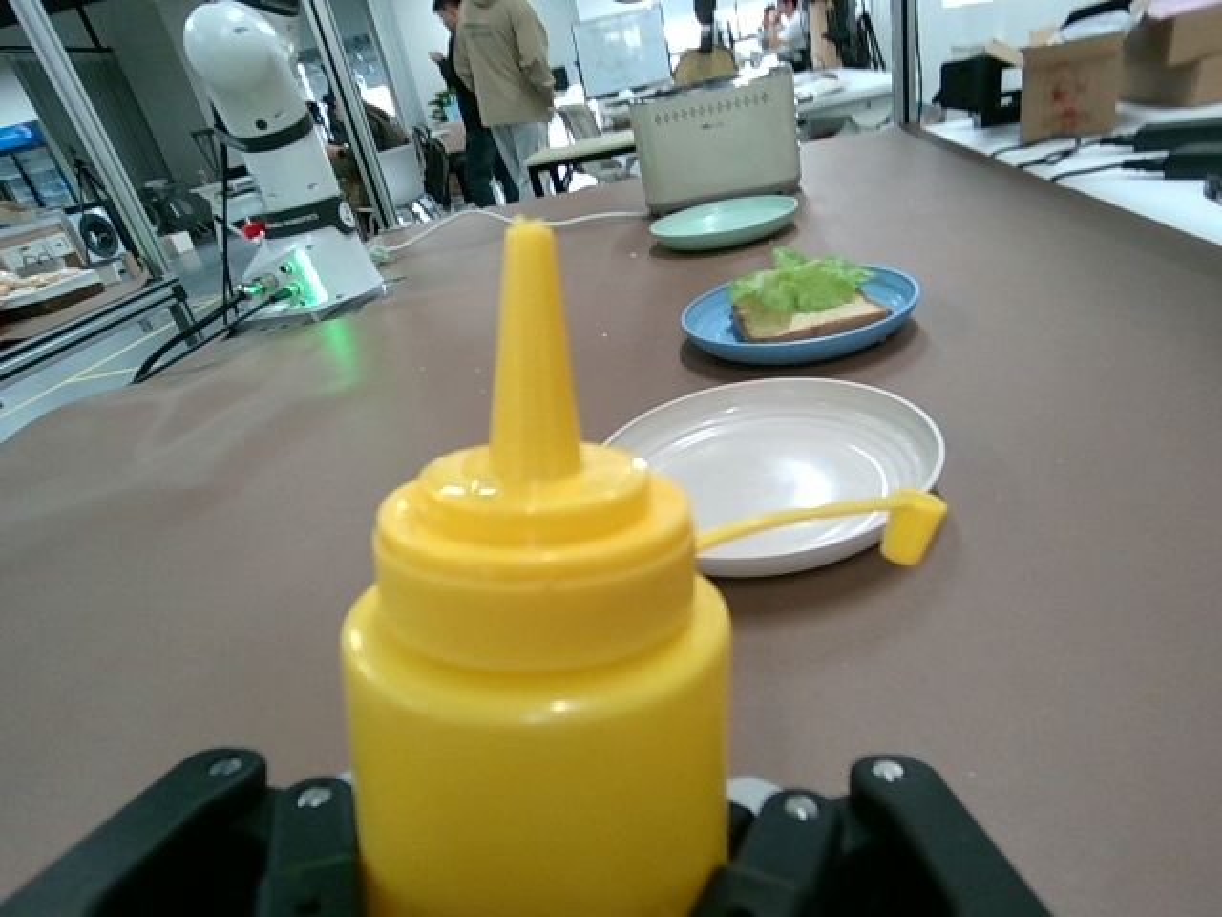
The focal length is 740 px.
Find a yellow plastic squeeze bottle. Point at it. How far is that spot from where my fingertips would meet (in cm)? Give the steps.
Where the fingertips would meet: pixel (567, 730), depth ≈ 16.4 cm
Yellow plastic squeeze bottle: pixel (535, 669), depth ≈ 8.2 cm
Ahead = object depth - fingertip depth = 8.2 - 16.4 = -8.2 cm
Right of the fingertips ≈ 0.2 cm
Down from the fingertips ≈ -3.7 cm
Total distance = sqrt(ahead^2 + right^2 + down^2) = sqrt((-8.2)^2 + 0.2^2 + (-3.7)^2) = 9.0 cm
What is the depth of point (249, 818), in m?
0.10
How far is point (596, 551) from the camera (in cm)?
8.3
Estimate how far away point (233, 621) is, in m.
0.43
